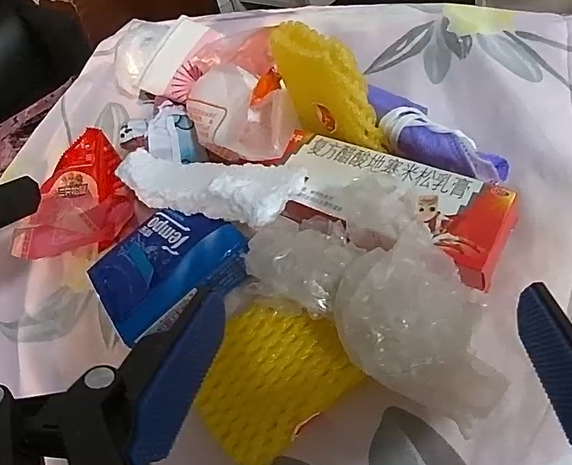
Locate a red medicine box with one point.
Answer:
[425,192]

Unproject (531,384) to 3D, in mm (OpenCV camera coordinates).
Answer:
(89, 61, 136)

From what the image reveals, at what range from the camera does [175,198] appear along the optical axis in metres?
0.20

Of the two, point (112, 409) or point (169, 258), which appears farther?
point (169, 258)

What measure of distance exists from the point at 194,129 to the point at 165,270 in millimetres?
82

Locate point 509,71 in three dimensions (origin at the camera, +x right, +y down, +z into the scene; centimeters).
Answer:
(13.5, -9.7, 22.1)

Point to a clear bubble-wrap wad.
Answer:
(396, 291)

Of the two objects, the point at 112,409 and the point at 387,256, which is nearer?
the point at 112,409

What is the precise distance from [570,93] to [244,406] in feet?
0.80

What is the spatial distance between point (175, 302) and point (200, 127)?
8.1 centimetres

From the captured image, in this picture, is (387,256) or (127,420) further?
(387,256)

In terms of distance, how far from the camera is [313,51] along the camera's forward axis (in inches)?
6.72

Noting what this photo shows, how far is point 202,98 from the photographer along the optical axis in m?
0.20

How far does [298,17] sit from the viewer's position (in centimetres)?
30.7

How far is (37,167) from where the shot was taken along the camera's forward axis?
31.2 centimetres

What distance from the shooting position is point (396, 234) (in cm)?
14.9

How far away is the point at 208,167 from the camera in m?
0.20

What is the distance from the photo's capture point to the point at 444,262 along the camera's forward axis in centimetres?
13.2

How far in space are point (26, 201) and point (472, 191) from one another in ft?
0.69
